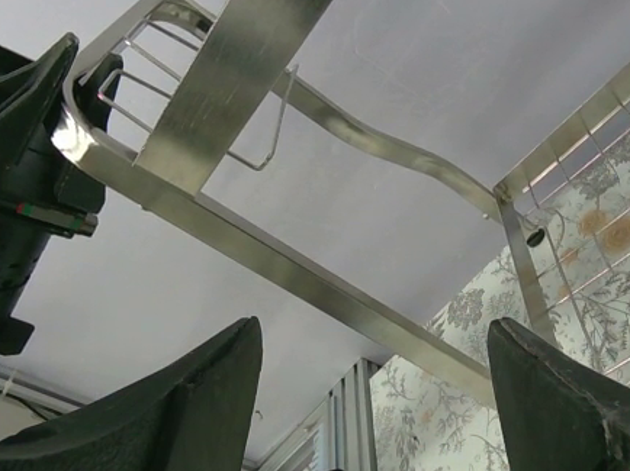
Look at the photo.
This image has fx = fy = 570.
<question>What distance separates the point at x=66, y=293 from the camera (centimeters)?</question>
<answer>Maybe 72.9 cm.</answer>
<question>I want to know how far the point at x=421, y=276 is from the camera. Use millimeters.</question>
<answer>Close to 700 mm.</answer>
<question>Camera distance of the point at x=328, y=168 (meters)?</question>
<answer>Roughly 0.629 m from the viewpoint.</answer>
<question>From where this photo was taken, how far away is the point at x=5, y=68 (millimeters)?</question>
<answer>Maybe 373 mm.</answer>
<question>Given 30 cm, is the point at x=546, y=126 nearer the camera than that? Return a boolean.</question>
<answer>false</answer>
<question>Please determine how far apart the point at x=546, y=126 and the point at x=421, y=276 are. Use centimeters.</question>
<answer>Roughly 23.1 cm.</answer>
